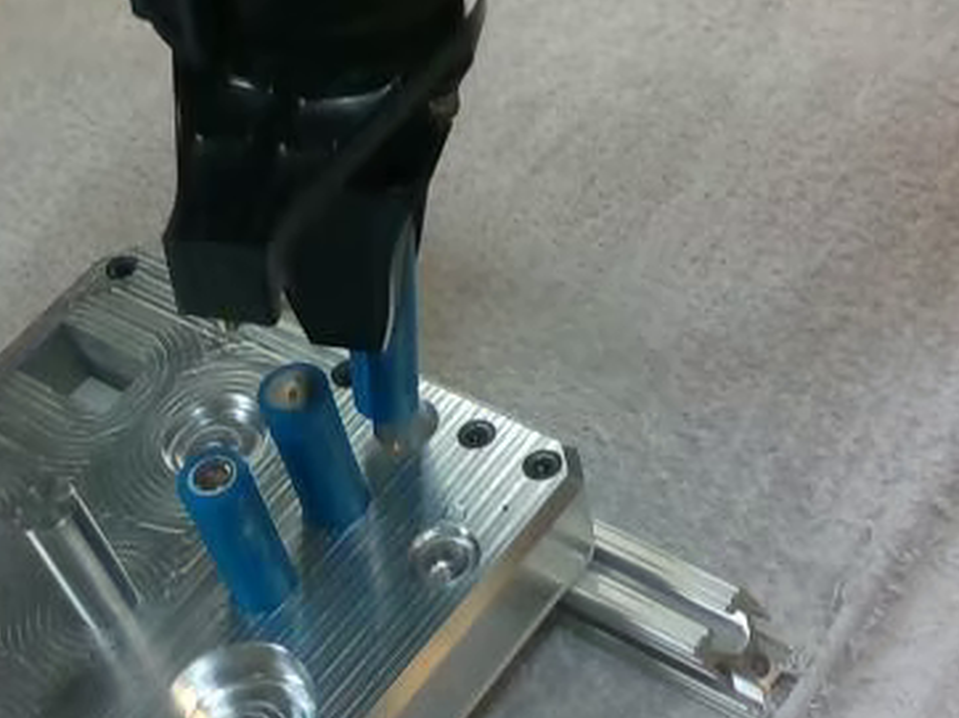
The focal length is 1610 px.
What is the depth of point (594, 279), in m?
0.541
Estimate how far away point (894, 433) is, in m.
0.478
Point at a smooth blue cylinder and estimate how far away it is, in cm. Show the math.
Location: (295, 396)
Endpoints: (284, 458), (346, 435)
Size in the image = sqrt((346 - 284)^2 + (458 - 435)^2) = 66 px
Real size: about 1.7 cm
Distance = focal length * real size / size in the image = 1610 * 1.7 / 66 = 41.5 cm
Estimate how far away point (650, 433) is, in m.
0.498
